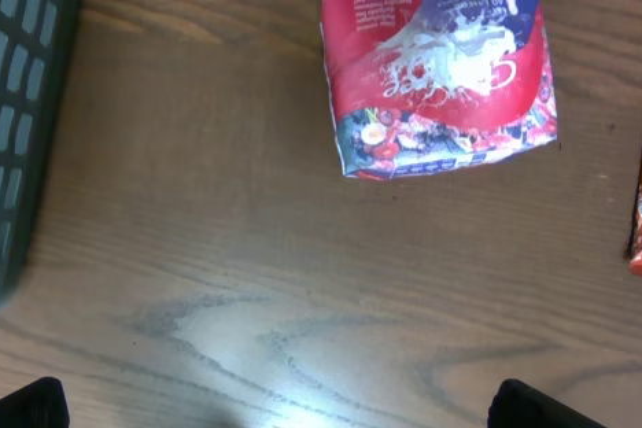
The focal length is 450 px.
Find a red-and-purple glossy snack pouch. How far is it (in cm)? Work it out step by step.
Position in the image: (441, 69)
Endpoints: (330, 92), (551, 67)
Apparent span = √((551 − 330)² + (92 − 67)²) = 222 px
True span ≈ 13.5 cm
Depth = focal length × true span ÷ apparent span = 450 × 13.5 ÷ 222 = 27.4 cm
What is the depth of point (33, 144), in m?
0.31
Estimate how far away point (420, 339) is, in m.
0.34
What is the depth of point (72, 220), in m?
0.34
